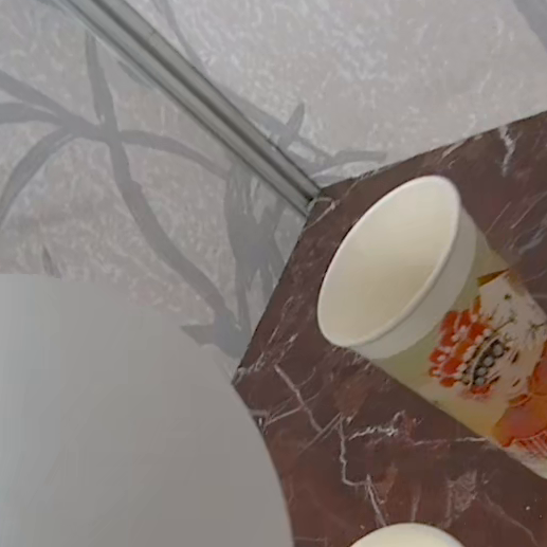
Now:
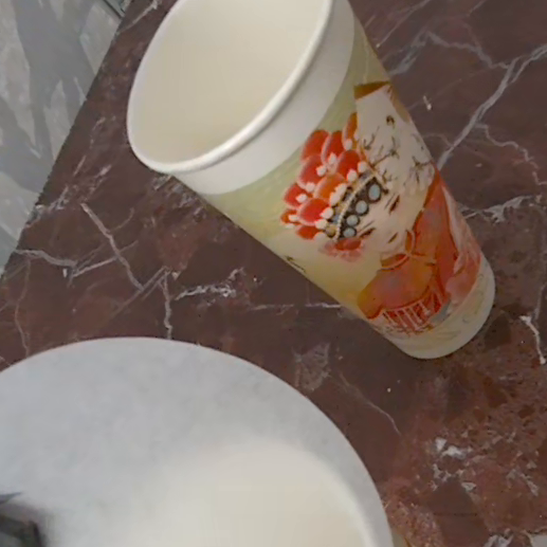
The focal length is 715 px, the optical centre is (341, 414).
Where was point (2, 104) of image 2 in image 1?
[215, 291]
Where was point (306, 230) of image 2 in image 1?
[446, 380]
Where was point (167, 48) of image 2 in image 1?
[343, 264]
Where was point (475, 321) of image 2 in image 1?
out of view
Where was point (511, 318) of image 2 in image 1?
out of view
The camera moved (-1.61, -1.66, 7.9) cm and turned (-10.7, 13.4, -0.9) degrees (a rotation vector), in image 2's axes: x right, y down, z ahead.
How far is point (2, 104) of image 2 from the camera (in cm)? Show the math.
In image 1: (215, 291)
Lens distortion: small, but non-square pixels can throw off triangulation
Depth ~ 68.2 cm
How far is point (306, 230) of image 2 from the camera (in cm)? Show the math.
In image 1: (446, 380)
Lens distortion: small, but non-square pixels can throw off triangulation
Depth ~ 25.9 cm
